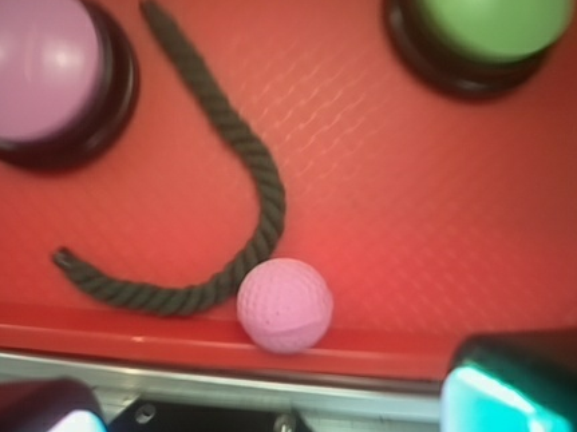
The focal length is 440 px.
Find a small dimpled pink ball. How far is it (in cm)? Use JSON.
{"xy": [283, 297], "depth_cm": 18.3}
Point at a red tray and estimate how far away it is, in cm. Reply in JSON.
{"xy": [450, 217], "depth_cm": 21.5}
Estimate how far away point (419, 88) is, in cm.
21.7
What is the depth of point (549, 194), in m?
0.216
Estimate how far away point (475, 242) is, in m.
0.214
